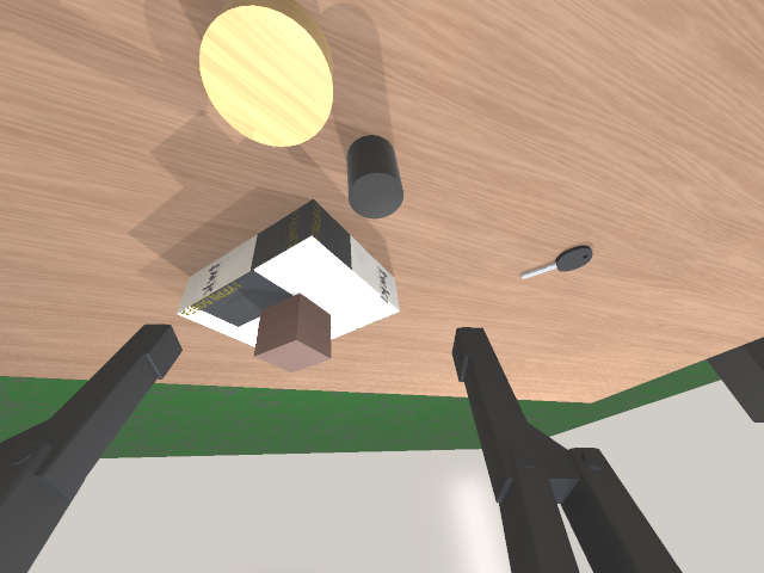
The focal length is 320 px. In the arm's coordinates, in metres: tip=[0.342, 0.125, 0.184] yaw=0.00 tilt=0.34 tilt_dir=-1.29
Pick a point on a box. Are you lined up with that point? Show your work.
Box: at (288, 271)
Spot straight below the gripper: (321, 171)
Error right in the image ≈ -0.025 m
Error up in the image ≈ -0.045 m
Image right, in the arm's axes = (cos(yaw), sin(yaw)) = (cos(0.00), sin(0.00)) = (1.000, 0.000)
Image up, in the arm's axes = (-sin(yaw), cos(yaw)) = (0.000, 1.000)
Move = error right × image right + error up × image up = -0.025 × (1.000, 0.000) + (-0.045) × (0.000, 1.000) = (-0.025, -0.045) m
Target = tip + move = (0.342, 0.125) + (-0.025, -0.045) = (0.317, 0.080) m
Distance to move = √((-0.025)² + (-0.045)²) = 0.051 m
Lined up (within 0.02 m)? 0.051 ≥ 0.02, so no
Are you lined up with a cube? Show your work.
Cube: at (294, 334)
Spot straight below the gripper: (321, 171)
Error right in the image ≈ -0.024 m
Error up in the image ≈ -0.068 m
Image right, in the arm's axes = (cos(yaw), sin(yaw)) = (cos(0.00), sin(0.00)) = (1.000, 0.000)
Image up, in the arm's axes = (-sin(yaw), cos(yaw)) = (0.000, 1.000)
Move = error right × image right + error up × image up = -0.024 × (1.000, 0.000) + (-0.068) × (0.000, 1.000) = (-0.024, -0.068) m
Target = tip + move = (0.342, 0.125) + (-0.024, -0.068) = (0.318, 0.057) m
Distance to move = √((-0.024)² + (-0.068)²) = 0.072 m
Lined up (within 0.02 m)? 0.072 ≥ 0.02, so no
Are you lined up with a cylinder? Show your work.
Cylinder: at (374, 177)
Spot straight below the gripper: (321, 171)
Error right in the image ≈ 0.027 m
Error up in the image ≈ 0.018 m
Image right, in the arm's axes = (cos(yaw), sin(yaw)) = (cos(0.00), sin(0.00)) = (1.000, 0.000)
Image up, in the arm's axes = (-sin(yaw), cos(yaw)) = (0.000, 1.000)
Move = error right × image right + error up × image up = 0.027 × (1.000, 0.000) + 0.018 × (0.000, 1.000) = (0.027, 0.018) m
Target = tip + move = (0.342, 0.125) + (0.027, 0.018) = (0.369, 0.143) m
Distance to move = √(0.027² + 0.018²) = 0.032 m
Lined up (within 0.02 m)? 0.032 ≥ 0.02, so no
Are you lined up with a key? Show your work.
Key: at (566, 262)
Spot straight below the gripper: (321, 171)
Error right in the image ≈ 0.188 m
Error up in the image ≈ -0.089 m
Image right, in the arm's axes = (cos(yaw), sin(yaw)) = (cos(0.00), sin(0.00)) = (1.000, 0.000)
Image up, in the arm's axes = (-sin(yaw), cos(yaw)) = (0.000, 1.000)
Move = error right × image right + error up × image up = 0.188 × (1.000, 0.000) + (-0.089) × (0.000, 1.000) = (0.188, -0.089) m
Target = tip + move = (0.342, 0.125) + (0.188, -0.089) = (0.530, 0.036) m
Distance to move = √(0.188² + (-0.089)²) = 0.208 m
Lined up (within 0.02 m)? 0.208 ≥ 0.02, so no
